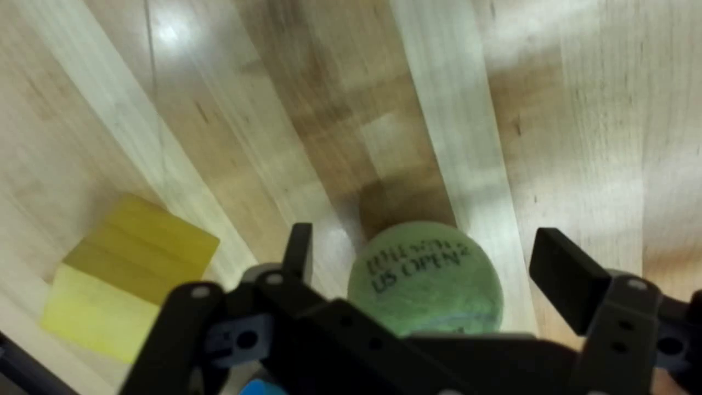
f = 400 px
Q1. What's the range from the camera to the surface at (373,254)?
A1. 16.5 cm from the camera.

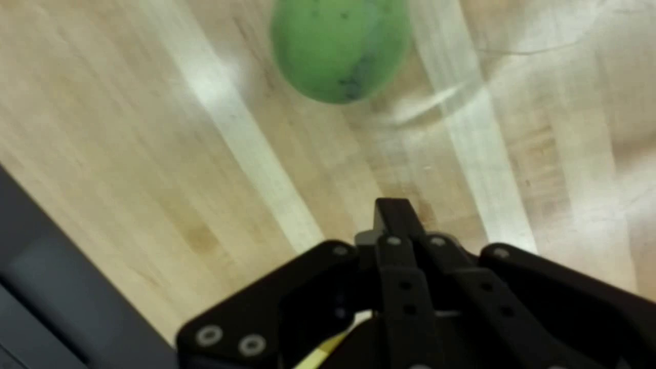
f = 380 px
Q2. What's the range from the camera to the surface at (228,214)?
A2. 28.6 cm from the camera.

